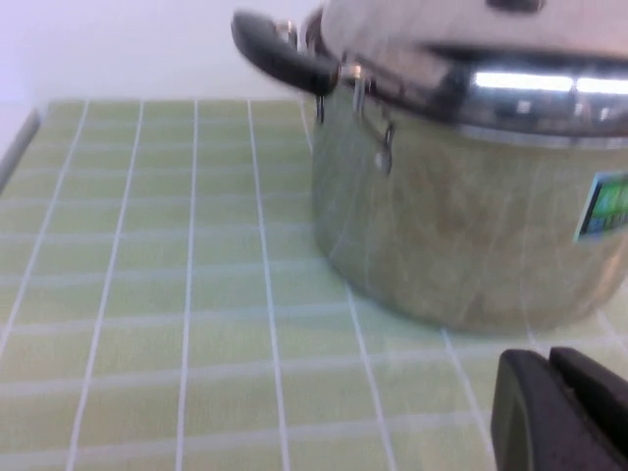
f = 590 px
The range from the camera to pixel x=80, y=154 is 0.509 m.
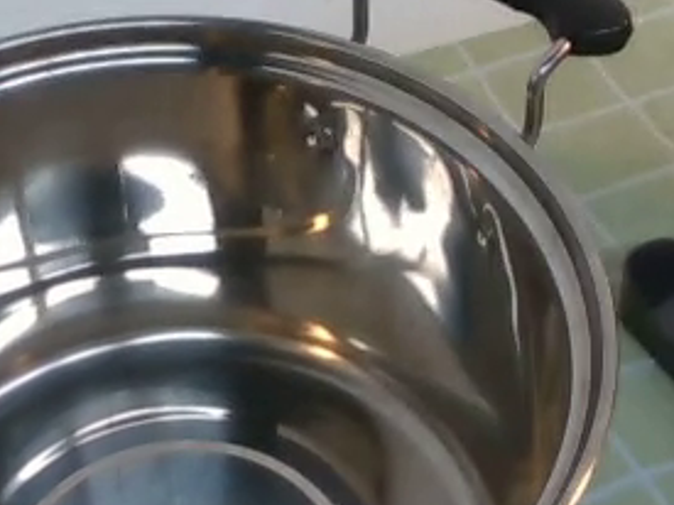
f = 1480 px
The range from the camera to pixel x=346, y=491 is 0.484 m.
